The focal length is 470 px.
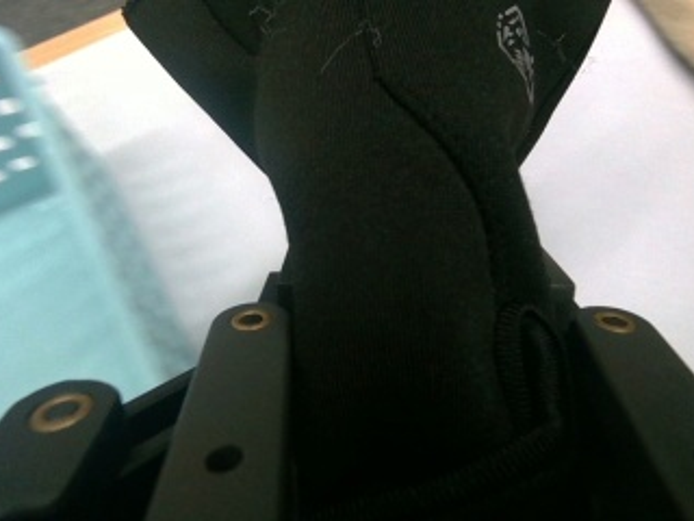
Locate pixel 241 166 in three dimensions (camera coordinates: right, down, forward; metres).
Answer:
(-0.057, -0.051, 0.260)

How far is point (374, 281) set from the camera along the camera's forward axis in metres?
0.076

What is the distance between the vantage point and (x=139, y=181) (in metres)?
0.259

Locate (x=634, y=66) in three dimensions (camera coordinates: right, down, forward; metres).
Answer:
(0.173, -0.117, 0.271)

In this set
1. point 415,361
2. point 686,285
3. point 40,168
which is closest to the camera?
point 415,361

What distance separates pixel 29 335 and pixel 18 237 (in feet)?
0.175

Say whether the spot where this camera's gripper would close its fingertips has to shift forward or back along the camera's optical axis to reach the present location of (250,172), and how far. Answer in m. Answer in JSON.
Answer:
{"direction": "forward", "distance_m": 0.148}

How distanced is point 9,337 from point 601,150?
1.035 feet

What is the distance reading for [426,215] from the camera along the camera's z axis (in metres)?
0.077

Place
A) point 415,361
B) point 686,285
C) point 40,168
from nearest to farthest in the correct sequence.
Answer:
1. point 415,361
2. point 686,285
3. point 40,168

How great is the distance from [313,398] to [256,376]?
0.037 feet

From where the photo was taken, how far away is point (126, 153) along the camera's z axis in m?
0.266

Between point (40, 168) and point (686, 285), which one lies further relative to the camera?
point (40, 168)

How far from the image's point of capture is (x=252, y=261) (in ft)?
0.786

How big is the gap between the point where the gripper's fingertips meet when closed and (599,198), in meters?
0.182

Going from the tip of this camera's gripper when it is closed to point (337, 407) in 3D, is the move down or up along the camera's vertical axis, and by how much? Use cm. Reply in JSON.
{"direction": "down", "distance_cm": 2.1}

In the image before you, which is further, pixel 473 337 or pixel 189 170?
pixel 189 170

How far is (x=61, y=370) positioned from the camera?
0.222m

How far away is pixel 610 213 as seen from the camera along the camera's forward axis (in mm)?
240

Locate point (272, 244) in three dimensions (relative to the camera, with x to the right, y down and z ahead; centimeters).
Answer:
(-3.8, -0.8, 24.3)

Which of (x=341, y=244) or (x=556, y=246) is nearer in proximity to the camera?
(x=341, y=244)

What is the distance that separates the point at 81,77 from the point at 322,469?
0.982ft

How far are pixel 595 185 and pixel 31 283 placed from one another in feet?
0.960

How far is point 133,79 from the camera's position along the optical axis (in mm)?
285

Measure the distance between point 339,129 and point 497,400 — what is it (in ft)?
0.171

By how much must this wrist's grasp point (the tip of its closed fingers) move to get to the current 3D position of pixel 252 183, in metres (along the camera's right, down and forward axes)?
(-0.067, -0.043, 0.145)

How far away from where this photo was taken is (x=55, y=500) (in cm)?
5.0
